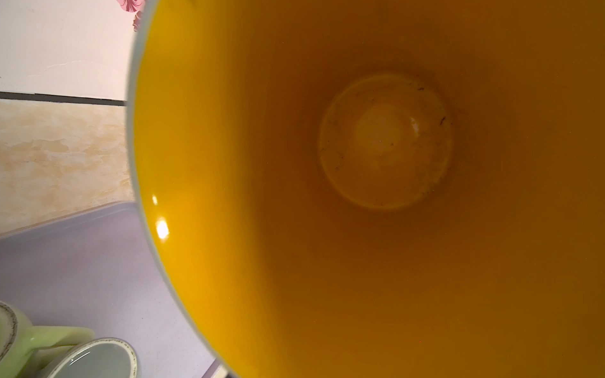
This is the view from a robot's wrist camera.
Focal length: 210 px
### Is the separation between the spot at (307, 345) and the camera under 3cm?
no

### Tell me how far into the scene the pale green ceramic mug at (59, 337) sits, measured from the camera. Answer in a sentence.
From the lens, the pale green ceramic mug at (59, 337) is about 17.7cm away.

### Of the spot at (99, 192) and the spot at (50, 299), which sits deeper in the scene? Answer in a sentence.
Checking the spot at (99, 192) against the spot at (50, 299), the farther from the camera turns out to be the spot at (99, 192).

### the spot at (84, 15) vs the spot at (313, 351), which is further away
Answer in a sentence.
Between the spot at (84, 15) and the spot at (313, 351), the one lying at greater depth is the spot at (84, 15).

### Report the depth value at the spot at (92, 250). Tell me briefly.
The spot at (92, 250) lies at roughly 28.6cm from the camera.

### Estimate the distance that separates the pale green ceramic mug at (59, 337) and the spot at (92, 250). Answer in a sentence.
The pale green ceramic mug at (59, 337) and the spot at (92, 250) are 14.1cm apart.

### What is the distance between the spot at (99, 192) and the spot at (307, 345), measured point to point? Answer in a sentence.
The real-world distance between the spot at (99, 192) and the spot at (307, 345) is approximately 42.1cm.

